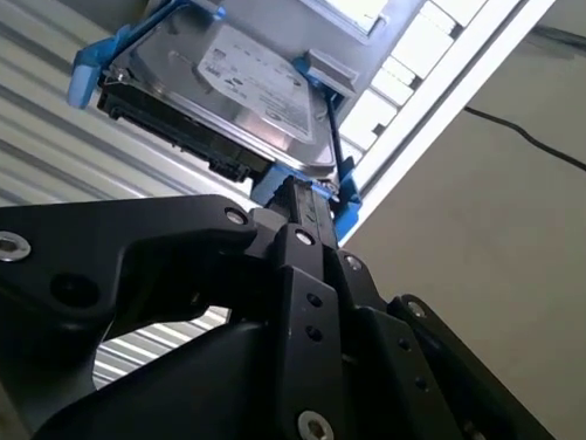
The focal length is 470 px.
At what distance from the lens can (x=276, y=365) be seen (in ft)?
0.24

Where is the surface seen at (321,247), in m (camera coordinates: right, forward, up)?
(0.008, 0.126, -0.007)

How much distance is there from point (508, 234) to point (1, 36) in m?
1.48

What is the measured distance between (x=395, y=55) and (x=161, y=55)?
7.29 inches

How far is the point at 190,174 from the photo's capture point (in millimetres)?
357

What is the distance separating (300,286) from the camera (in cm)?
9.6

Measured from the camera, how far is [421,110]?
34.0cm

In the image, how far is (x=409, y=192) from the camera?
1345 millimetres

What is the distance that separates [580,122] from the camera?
125.4 cm

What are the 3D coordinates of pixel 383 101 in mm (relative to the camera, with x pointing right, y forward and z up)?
(65, 335, 85)

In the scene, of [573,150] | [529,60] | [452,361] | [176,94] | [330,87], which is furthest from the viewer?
[573,150]

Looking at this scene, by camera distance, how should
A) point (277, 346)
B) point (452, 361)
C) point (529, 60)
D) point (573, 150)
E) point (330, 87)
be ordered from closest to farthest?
point (277, 346), point (452, 361), point (330, 87), point (529, 60), point (573, 150)

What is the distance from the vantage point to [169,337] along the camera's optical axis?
0.44 meters

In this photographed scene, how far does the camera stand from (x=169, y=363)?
0.07 metres

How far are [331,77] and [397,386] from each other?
23.4cm

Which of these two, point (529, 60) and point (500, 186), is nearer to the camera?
point (529, 60)

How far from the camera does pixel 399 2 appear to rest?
29.2 cm

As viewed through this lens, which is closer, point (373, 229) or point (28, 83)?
point (28, 83)

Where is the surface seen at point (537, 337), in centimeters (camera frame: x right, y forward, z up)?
(93.6, 178.0, -45.1)

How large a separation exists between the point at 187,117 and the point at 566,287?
1.80 metres

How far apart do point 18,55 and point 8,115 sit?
45 mm

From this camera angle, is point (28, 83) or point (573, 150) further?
point (573, 150)

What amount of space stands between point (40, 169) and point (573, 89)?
4.201ft
